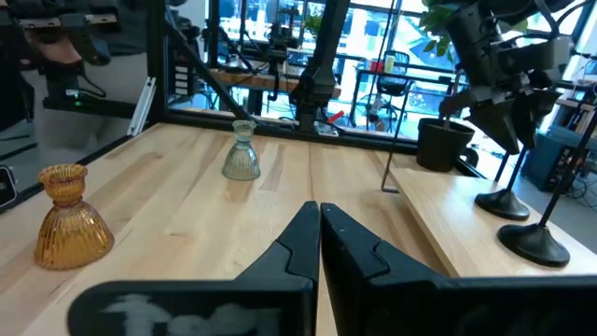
Quick one: how much further out is the point at (373, 30) than the point at (583, 217)? [cm]

89.6 cm.

Can you tell me whether the point at (531, 49) or the point at (367, 264) is closer to the camera?

The point at (367, 264).

depth from camera for the point at (453, 245)
[cm]

34.7 cm.

the depth at the point at (239, 256)? [cm]

34.9 cm.

Depth estimate for the point at (566, 221), please. [cm]

248.5 cm.

